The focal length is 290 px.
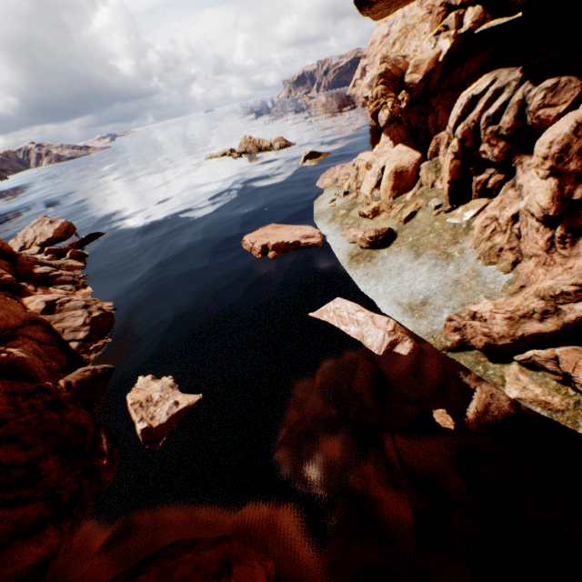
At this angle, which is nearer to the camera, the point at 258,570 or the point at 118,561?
the point at 258,570

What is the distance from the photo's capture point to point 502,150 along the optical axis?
10.0 m

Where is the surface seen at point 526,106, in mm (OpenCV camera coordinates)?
(7302, -5720, 9039)

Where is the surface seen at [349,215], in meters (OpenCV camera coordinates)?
(3.51, -4.50, 17.44)

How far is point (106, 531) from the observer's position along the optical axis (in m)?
7.02

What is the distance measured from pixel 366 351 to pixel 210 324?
6.80 m

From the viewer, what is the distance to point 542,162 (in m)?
6.65

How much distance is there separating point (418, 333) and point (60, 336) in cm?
1488

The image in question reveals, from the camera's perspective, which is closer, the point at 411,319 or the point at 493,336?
the point at 493,336

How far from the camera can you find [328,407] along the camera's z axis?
8438 mm

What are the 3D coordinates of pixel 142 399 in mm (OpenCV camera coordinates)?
(-4778, 3492, 9352)

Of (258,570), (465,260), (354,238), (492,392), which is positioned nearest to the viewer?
(258,570)

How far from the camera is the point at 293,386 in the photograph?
9.29 m

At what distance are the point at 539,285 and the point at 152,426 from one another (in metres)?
11.3

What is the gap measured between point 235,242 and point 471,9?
4645 cm

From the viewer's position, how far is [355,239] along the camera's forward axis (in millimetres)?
15188

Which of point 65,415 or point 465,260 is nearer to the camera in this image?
point 65,415

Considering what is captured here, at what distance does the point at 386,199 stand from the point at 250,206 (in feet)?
41.7

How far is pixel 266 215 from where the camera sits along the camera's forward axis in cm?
2234

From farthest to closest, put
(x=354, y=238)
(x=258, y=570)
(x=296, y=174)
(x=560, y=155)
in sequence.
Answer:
(x=296, y=174), (x=354, y=238), (x=560, y=155), (x=258, y=570)

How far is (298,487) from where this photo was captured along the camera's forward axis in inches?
274

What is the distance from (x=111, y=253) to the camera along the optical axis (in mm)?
22672

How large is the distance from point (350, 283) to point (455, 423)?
22.9 feet
